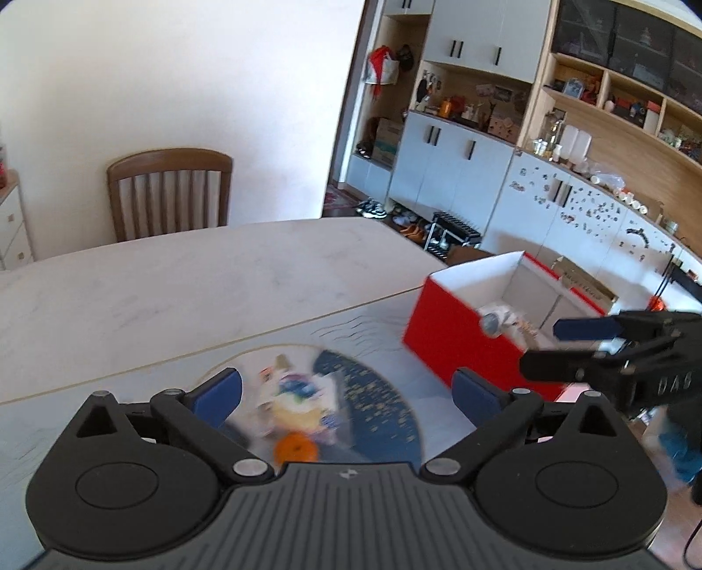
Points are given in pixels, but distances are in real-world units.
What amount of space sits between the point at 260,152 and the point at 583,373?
1.299m

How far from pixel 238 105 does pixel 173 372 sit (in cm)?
105.5

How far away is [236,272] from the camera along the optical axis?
49.7cm

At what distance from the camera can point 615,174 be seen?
1.425m

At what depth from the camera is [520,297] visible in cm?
55.8

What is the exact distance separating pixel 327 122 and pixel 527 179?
1.335 m

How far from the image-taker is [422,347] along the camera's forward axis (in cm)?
41.2

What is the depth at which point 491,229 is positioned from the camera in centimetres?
209.5

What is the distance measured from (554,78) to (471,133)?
30.64 inches

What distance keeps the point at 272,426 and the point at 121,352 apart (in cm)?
21.3

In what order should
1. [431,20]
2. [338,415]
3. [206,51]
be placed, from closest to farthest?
[338,415]
[206,51]
[431,20]

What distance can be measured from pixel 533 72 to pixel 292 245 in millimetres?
2032

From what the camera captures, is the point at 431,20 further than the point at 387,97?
No

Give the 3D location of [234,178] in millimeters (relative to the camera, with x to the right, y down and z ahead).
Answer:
(-443, -450, 1189)

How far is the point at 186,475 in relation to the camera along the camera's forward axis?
5.4 cm

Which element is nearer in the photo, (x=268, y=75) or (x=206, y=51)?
(x=206, y=51)

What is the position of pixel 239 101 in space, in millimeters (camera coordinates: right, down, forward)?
(-392, -694, 1006)

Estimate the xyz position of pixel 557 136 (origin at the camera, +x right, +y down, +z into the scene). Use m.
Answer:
(1.437, -1.069, 1.727)

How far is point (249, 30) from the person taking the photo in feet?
2.759

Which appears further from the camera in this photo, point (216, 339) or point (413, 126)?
point (413, 126)

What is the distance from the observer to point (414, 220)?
272.5 centimetres

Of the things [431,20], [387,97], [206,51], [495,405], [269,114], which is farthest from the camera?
[387,97]

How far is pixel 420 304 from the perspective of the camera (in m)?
0.401
